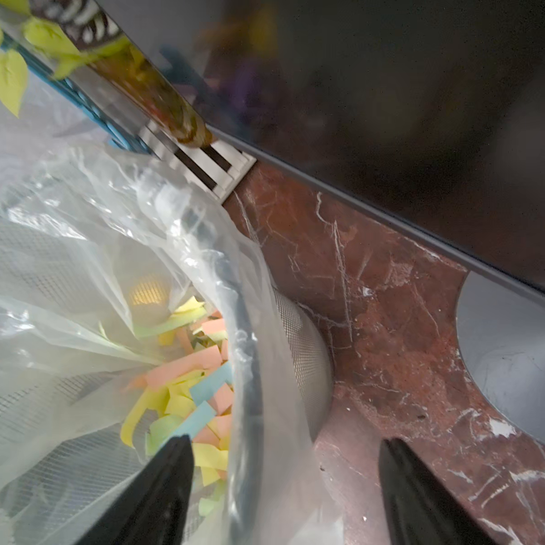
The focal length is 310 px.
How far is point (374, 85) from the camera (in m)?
0.086
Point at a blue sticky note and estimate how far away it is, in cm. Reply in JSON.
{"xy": [204, 390], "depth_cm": 31.3}
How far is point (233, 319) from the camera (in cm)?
10.5
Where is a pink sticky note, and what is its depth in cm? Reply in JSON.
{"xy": [207, 358], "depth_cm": 31.6}
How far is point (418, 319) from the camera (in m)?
0.331
